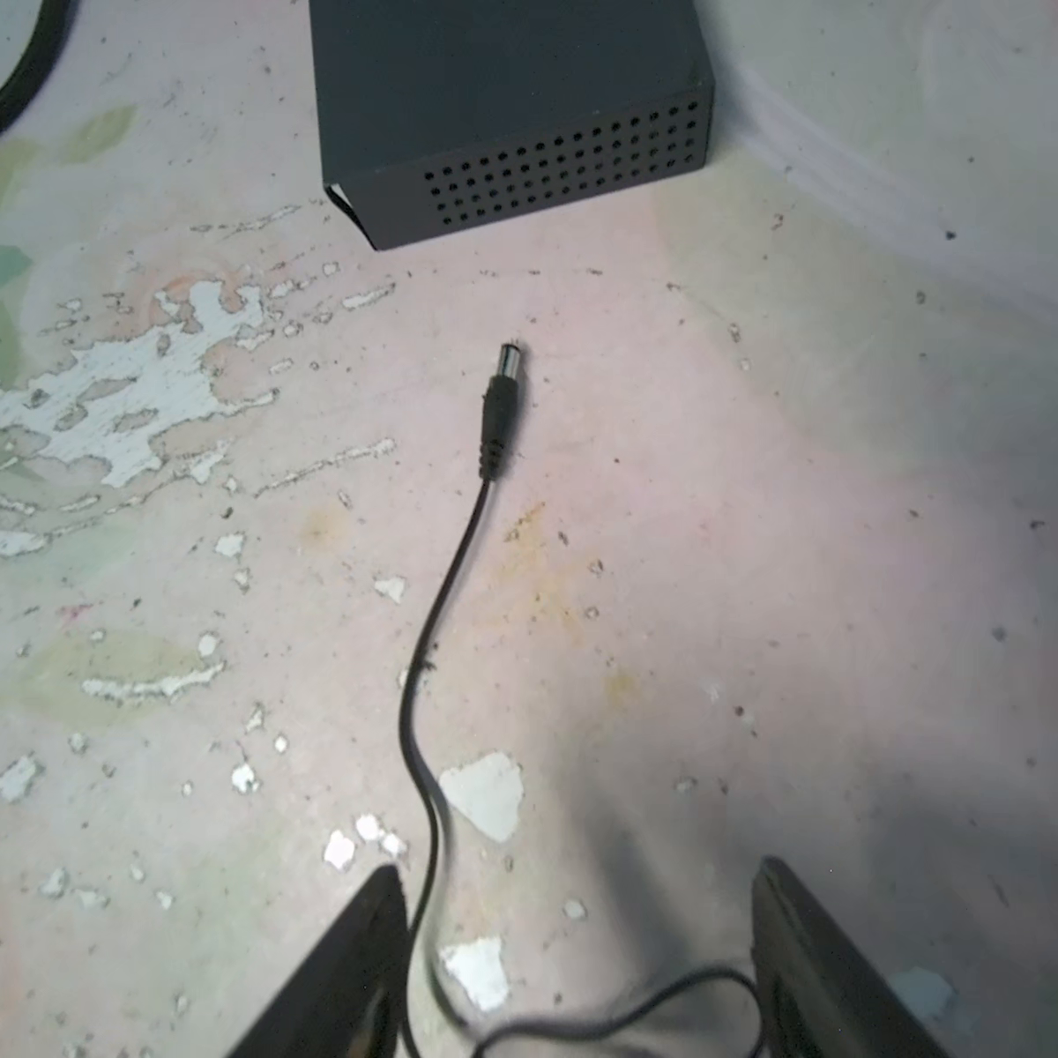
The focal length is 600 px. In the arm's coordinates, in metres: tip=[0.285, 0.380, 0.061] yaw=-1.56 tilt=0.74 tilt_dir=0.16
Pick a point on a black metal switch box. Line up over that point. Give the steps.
Black metal switch box: at (489, 108)
Going straight down, the gripper lands at: (591, 840)
Offset right in the image ≈ -0.022 m
Offset up in the image ≈ 0.168 m
Image right, in the arm's axes = (cos(yaw), sin(yaw)) = (cos(-1.56), sin(-1.56)) = (0.011, -1.000)
Image up, in the arm's axes = (-sin(yaw), cos(yaw)) = (1.000, 0.011)
Move = offset right × image right + offset up × image up = -0.022 × (0.011, -1.000) + 0.168 × (1.000, 0.011) = (0.168, 0.024) m
Target = tip + move = (0.285, 0.380) + (0.168, 0.024) = (0.453, 0.404) m
Length of the move = √(0.168² + 0.024²) = 0.170 m
Lined up already (within 0.02 m)? 0.170 ≥ 0.02, so no
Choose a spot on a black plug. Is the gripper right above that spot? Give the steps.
Black plug: at (501, 406)
Going straight down, the gripper lands at: (591, 840)
Offset right in the image ≈ -0.022 m
Offset up in the image ≈ 0.099 m
Image right, in the arm's axes = (cos(yaw), sin(yaw)) = (cos(-1.56), sin(-1.56)) = (0.011, -1.000)
Image up, in the arm's axes = (-sin(yaw), cos(yaw)) = (1.000, 0.011)
Move = offset right × image right + offset up × image up = -0.022 × (0.011, -1.000) + 0.099 × (1.000, 0.011) = (0.099, 0.023) m
Target = tip + move = (0.285, 0.380) + (0.099, 0.023) = (0.384, 0.403) m
Length of the move = √(0.099² + 0.023²) = 0.102 m
Lined up (within 0.02 m)? 0.102 ≥ 0.02, so no
